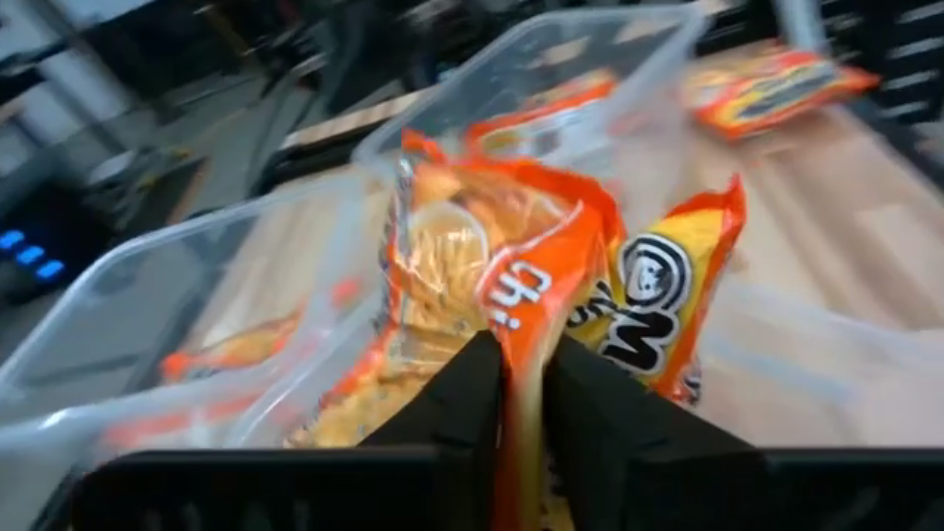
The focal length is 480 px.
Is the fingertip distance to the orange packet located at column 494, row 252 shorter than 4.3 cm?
yes
